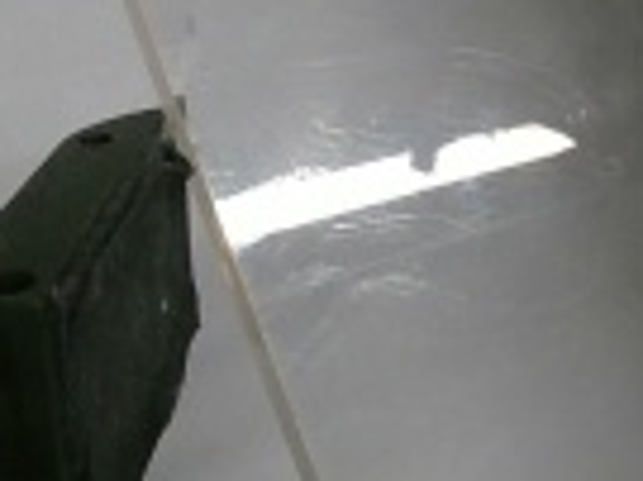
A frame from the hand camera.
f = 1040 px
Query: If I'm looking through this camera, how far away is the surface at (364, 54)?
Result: Approximately 16cm.
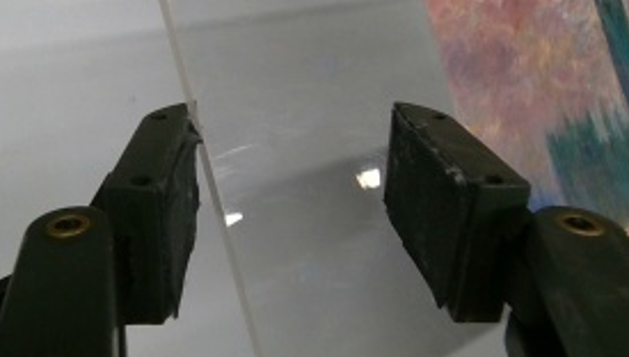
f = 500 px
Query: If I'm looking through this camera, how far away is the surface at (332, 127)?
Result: Approximately 25cm.
